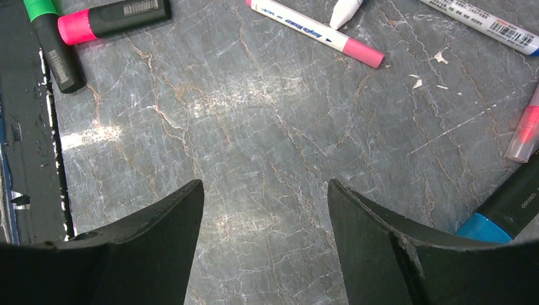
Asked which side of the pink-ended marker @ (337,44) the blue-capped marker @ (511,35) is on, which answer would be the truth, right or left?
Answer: Right
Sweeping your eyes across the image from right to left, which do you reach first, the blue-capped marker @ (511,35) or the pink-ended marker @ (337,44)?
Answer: The blue-capped marker
